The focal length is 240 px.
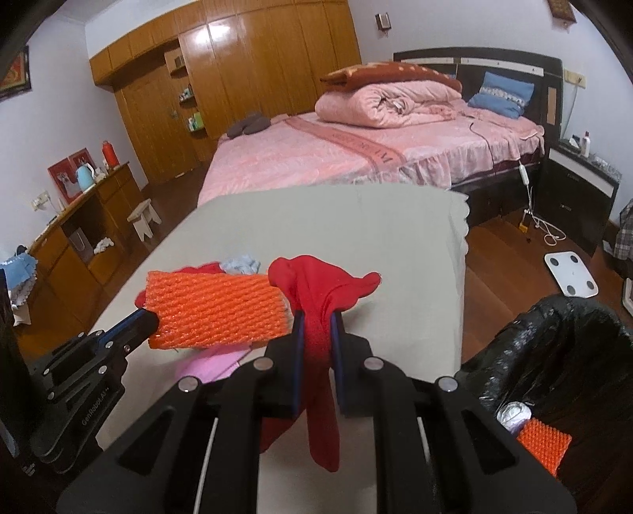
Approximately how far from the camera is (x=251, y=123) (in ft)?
5.394

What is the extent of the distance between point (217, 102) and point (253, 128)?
1.534 meters

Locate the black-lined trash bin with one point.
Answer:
[553,356]

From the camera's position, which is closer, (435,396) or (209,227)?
(435,396)

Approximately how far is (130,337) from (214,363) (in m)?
0.105

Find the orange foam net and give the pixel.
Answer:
[216, 310]

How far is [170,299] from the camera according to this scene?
0.174 metres

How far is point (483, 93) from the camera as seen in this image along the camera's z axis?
106.0 centimetres

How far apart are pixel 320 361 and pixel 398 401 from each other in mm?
56

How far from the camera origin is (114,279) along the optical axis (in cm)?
133.3

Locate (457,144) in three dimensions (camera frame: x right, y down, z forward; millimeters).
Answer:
(566, -463, 781)

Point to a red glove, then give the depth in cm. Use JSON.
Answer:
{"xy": [320, 300], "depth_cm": 11.9}

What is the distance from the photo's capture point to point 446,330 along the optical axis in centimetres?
20.7

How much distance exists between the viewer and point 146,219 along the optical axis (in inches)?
68.64

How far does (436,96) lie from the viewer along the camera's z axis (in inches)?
36.92

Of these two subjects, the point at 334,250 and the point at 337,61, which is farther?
the point at 337,61

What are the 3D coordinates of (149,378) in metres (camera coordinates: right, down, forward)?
(-0.206, 0.146, 0.217)

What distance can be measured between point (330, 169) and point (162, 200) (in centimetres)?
271.6

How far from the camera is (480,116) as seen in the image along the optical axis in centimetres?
103.0

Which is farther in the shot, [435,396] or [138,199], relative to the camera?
[138,199]
